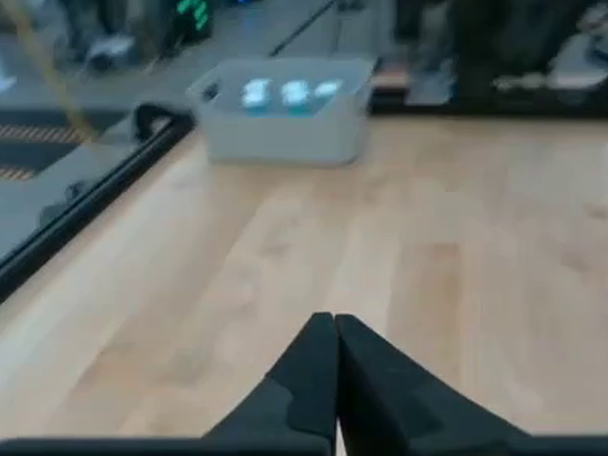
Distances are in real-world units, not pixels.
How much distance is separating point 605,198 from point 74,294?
0.469 m

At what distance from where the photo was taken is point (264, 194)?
0.509m

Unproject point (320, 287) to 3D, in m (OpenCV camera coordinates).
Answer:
(0.012, 0.046, 0.377)

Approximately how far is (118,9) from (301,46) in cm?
153.3

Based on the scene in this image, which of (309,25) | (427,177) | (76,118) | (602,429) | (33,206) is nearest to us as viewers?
(602,429)

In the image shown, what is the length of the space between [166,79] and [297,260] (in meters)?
3.848

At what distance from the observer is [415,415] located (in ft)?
0.206

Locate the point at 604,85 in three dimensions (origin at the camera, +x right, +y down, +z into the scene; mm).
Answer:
(345, -164, 585)

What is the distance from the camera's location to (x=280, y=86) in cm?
63.2

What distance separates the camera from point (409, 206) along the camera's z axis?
469mm

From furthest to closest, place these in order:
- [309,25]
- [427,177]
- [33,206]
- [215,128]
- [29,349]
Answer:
1. [309,25]
2. [33,206]
3. [215,128]
4. [427,177]
5. [29,349]

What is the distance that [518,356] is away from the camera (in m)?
0.306

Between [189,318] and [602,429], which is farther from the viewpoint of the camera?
[189,318]

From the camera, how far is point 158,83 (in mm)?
3801

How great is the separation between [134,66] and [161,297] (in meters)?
4.386

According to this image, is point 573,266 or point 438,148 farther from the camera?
point 438,148

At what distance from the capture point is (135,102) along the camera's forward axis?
349.8 centimetres

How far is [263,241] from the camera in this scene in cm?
43.4

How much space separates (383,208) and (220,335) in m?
0.207

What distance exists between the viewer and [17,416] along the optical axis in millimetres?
288

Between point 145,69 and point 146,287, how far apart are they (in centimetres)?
420.2

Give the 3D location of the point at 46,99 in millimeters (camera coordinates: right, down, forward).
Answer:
(-1931, -967, 3707)

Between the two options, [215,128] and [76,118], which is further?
[76,118]
